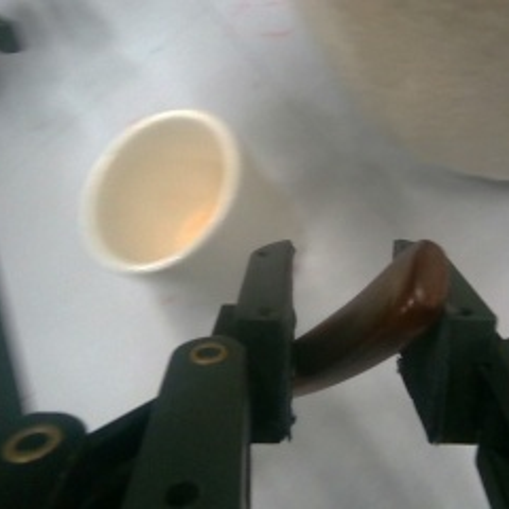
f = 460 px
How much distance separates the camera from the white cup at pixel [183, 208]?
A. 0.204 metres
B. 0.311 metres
A
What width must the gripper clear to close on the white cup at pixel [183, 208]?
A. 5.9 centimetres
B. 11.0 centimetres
A
